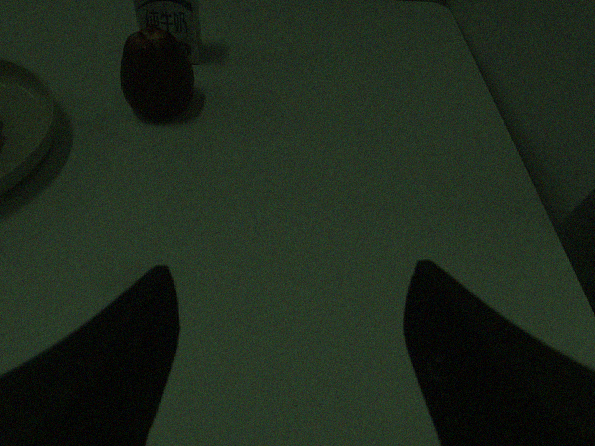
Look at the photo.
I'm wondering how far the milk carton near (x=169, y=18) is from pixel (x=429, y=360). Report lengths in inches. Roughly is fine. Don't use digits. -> Eighteen inches
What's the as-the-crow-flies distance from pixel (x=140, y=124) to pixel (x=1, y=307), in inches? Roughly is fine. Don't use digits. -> Eight inches
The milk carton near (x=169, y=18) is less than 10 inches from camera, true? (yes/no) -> No
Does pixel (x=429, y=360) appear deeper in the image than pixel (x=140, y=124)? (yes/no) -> No
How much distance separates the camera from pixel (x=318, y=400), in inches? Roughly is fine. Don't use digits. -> Twelve inches
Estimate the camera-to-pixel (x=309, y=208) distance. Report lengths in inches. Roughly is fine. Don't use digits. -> Sixteen inches
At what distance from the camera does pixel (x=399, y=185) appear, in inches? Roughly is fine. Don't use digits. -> Seventeen inches
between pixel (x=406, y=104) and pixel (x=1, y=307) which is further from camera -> Pixel (x=406, y=104)
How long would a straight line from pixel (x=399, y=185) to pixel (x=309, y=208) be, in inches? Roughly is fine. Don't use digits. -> Four inches
